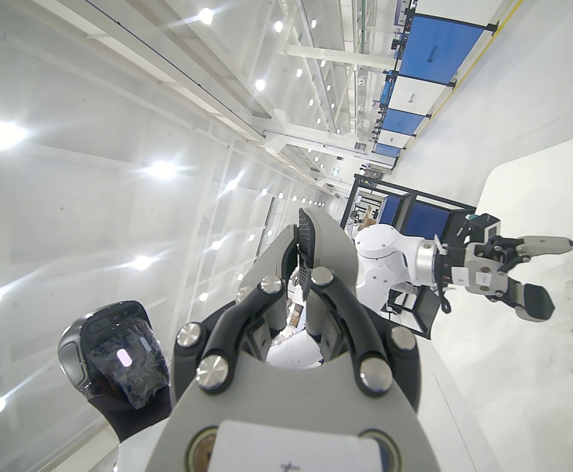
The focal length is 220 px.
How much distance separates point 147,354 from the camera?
0.487m

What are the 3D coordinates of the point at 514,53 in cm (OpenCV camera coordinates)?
(235.0, -187.0, 186.5)

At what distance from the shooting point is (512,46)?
1.945m

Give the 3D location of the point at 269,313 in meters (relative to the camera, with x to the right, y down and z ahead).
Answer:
(-0.005, 0.029, 0.083)

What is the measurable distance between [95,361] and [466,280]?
677mm

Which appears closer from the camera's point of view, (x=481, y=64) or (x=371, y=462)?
(x=371, y=462)

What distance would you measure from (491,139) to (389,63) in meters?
3.025

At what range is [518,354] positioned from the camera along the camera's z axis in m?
0.380

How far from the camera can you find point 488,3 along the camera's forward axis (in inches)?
82.53

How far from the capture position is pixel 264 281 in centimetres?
8.9

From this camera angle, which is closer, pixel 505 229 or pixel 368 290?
pixel 368 290

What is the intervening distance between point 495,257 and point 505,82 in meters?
3.076

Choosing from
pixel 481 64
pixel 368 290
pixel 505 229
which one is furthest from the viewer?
pixel 481 64

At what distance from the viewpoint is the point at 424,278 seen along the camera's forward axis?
347 mm

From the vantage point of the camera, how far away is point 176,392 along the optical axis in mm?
65

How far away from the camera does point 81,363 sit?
0.424 m

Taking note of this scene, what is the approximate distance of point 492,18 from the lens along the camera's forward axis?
2270 millimetres

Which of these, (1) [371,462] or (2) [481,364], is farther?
(2) [481,364]

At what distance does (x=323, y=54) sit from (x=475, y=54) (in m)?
2.587

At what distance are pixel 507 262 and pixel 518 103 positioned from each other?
8.405 ft

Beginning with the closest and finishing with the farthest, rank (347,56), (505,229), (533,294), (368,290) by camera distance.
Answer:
1. (533,294)
2. (368,290)
3. (505,229)
4. (347,56)

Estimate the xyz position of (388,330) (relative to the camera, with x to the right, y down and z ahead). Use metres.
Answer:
(0.035, 0.032, 0.074)
